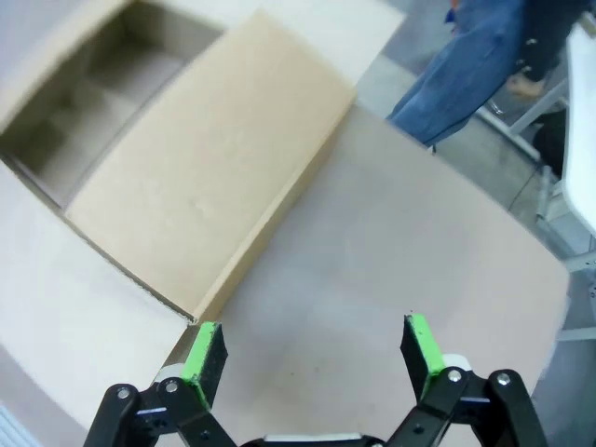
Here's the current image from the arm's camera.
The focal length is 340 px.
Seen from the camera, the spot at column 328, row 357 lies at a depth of 0.335 m.
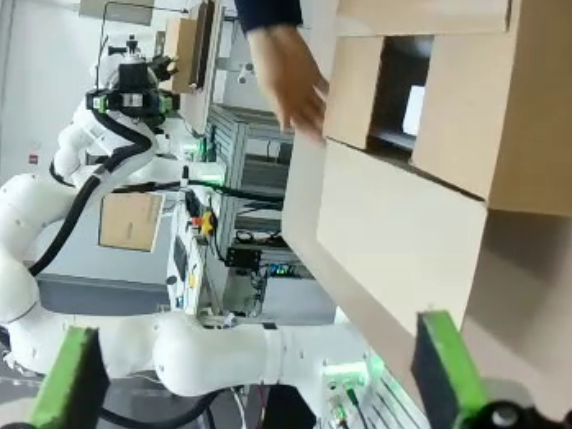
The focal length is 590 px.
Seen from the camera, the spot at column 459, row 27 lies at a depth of 0.428 m.
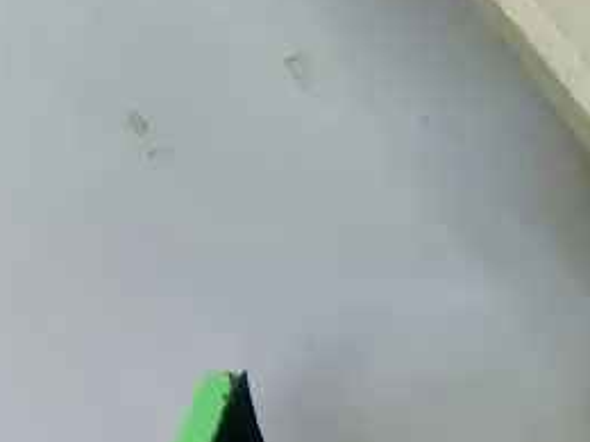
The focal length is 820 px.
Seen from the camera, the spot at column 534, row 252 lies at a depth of 0.231 m.
